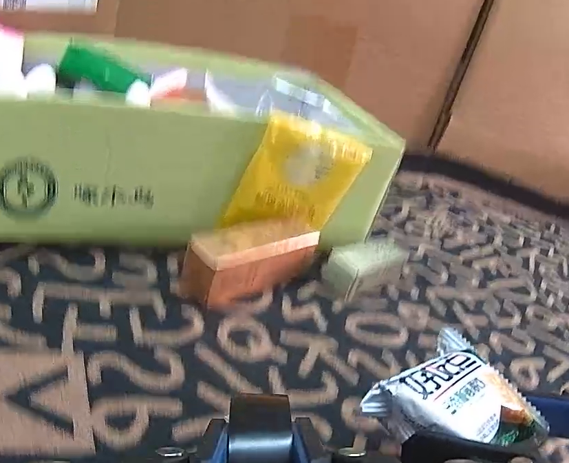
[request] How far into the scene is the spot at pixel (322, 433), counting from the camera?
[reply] About 21.6 centimetres
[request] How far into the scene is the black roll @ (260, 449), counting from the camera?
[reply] About 12.0 centimetres
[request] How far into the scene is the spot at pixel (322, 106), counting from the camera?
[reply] About 42.3 centimetres
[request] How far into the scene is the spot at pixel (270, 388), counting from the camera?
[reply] About 23.1 centimetres
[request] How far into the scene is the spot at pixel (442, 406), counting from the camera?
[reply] About 17.5 centimetres
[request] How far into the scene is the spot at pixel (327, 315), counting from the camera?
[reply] About 29.5 centimetres
